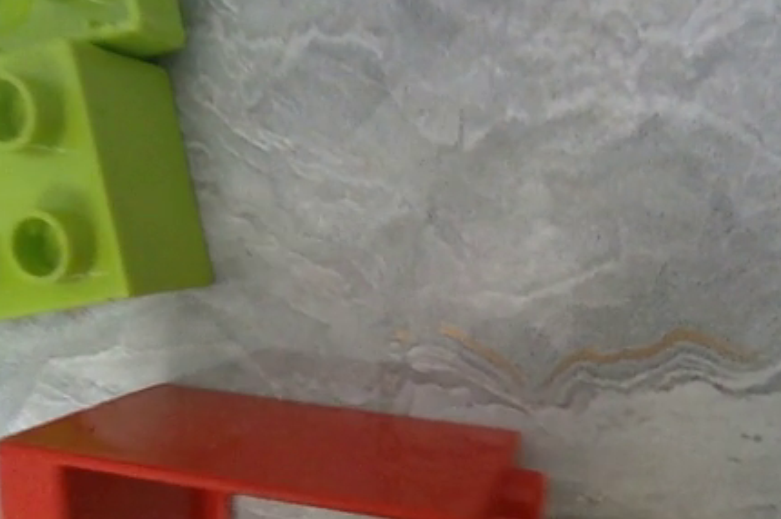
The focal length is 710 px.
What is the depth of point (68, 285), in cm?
9.0
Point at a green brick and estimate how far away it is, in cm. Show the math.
Pixel: (48, 195)
Edges: (12, 55), (55, 309)
Span in pixels = sqrt((55 - 12)**2 + (309 - 55)**2) = 258 px
Physical span ~ 3.1 cm
Distance = focal length * physical span / span in pixels = 710 * 3.1 / 258 = 8.5 cm
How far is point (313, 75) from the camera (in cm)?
9.7
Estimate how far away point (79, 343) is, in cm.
11.4
